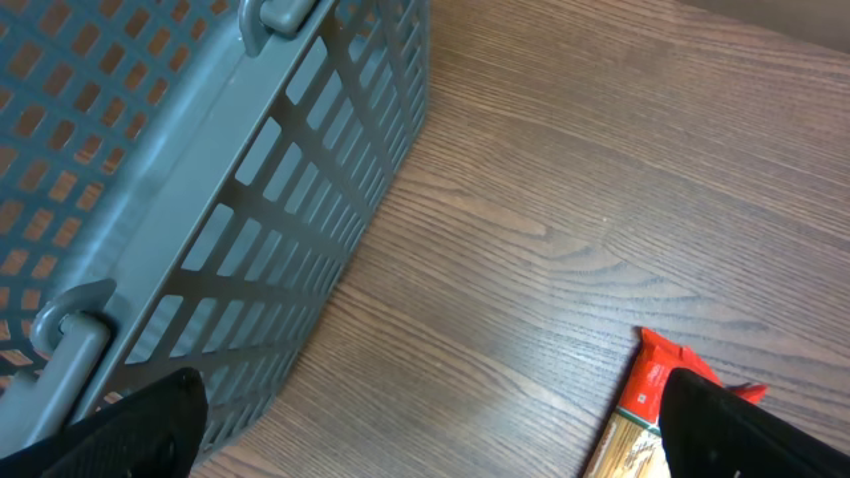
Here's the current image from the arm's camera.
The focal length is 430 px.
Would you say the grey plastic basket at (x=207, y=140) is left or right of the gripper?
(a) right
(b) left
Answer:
b
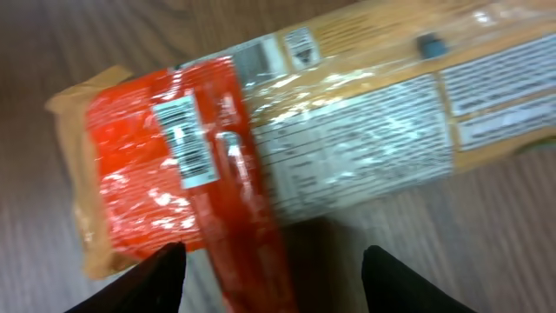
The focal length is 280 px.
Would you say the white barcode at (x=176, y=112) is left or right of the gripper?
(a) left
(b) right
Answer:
a
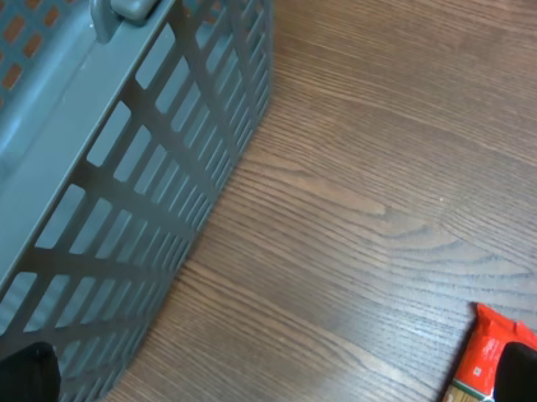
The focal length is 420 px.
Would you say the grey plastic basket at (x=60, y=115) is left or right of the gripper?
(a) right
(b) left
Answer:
b
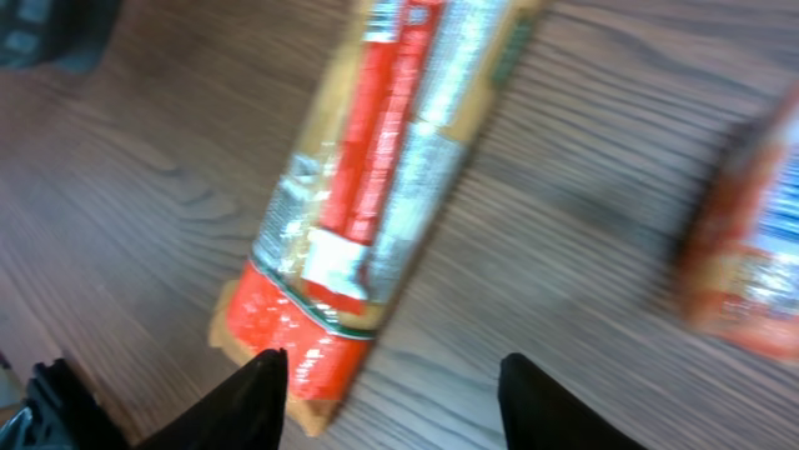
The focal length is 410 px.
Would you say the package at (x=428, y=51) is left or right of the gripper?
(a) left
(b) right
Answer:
b
